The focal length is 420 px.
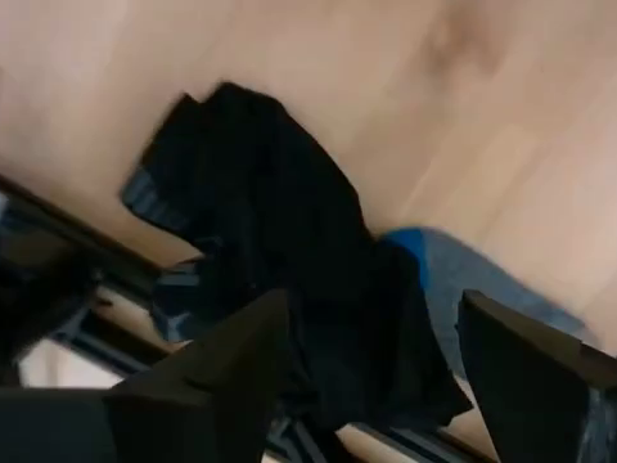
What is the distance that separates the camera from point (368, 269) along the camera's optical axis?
0.843 ft

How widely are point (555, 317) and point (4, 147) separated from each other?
36.0cm

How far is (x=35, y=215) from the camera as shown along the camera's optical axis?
0.794ft

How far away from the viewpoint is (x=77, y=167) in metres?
0.251

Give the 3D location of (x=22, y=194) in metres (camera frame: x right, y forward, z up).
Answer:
(-0.170, 0.250, 0.022)

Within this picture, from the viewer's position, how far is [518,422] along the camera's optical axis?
0.071 m

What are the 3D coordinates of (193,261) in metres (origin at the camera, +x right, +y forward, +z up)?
(-0.071, 0.260, -0.019)

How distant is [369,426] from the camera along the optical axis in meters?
0.270

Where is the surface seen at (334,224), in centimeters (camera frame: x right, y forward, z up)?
(1.6, 25.1, 0.4)

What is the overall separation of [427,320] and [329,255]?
7.8 centimetres

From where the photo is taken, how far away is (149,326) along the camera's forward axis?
266 millimetres

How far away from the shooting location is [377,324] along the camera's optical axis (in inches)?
10.25

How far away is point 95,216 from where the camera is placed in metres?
0.259

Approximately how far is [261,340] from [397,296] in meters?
0.192

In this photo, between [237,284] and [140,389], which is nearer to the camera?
[140,389]

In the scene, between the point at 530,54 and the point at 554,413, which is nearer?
the point at 554,413

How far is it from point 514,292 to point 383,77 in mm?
159

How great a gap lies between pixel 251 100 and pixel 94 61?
8.9cm

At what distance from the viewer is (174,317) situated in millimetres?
249

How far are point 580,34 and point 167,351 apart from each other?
0.307 metres
